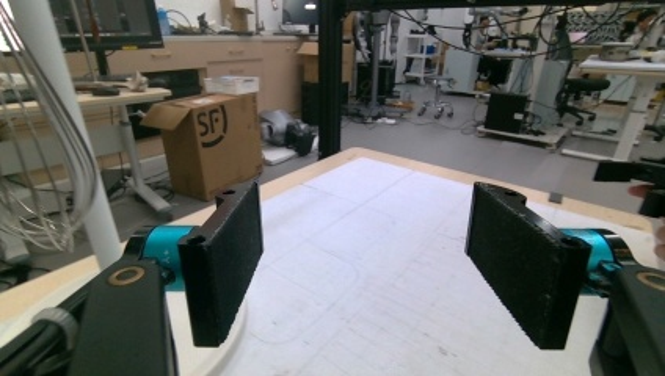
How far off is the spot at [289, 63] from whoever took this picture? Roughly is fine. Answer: 3.33m.
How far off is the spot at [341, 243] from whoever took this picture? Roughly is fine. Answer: 0.45m.
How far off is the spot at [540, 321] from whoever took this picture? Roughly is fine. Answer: 0.07m.
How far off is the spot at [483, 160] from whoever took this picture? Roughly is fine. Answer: 2.62m.
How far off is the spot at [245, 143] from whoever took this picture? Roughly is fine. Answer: 2.10m.
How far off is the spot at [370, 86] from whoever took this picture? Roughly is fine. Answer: 3.83m.
